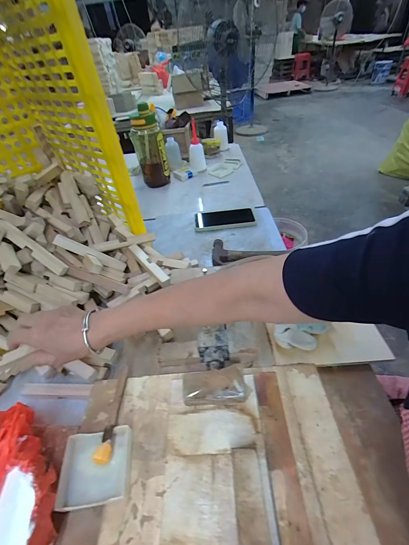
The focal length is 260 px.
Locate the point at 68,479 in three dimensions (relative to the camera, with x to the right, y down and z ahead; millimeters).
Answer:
(-158, 241, 302)

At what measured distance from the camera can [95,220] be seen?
23.09 inches

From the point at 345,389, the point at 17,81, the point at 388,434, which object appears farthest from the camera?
the point at 17,81

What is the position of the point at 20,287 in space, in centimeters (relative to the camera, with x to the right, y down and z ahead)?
(-32.7, 2.6, 46.0)

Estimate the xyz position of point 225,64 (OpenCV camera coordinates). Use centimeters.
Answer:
(12.4, -119.9, 149.0)

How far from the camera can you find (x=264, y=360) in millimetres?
394

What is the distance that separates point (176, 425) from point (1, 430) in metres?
0.195

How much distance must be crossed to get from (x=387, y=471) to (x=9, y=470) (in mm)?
412

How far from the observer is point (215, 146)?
3.506ft

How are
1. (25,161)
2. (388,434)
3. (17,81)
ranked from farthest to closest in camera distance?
(25,161), (17,81), (388,434)

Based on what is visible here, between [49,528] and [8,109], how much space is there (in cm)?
72.1

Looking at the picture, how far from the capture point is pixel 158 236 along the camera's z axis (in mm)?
687

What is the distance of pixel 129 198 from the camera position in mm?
537

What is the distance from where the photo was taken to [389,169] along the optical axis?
83.82 inches

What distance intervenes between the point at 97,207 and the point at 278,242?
450 mm

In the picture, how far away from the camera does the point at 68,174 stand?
586mm

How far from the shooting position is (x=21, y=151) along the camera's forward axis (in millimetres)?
598

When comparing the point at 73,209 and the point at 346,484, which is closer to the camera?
the point at 346,484

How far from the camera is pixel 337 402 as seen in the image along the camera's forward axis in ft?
1.177

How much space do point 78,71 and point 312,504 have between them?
64.3 centimetres

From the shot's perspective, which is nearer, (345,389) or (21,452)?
(21,452)

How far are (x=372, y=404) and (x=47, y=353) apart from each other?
43.1cm

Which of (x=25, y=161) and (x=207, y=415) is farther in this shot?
(x=25, y=161)
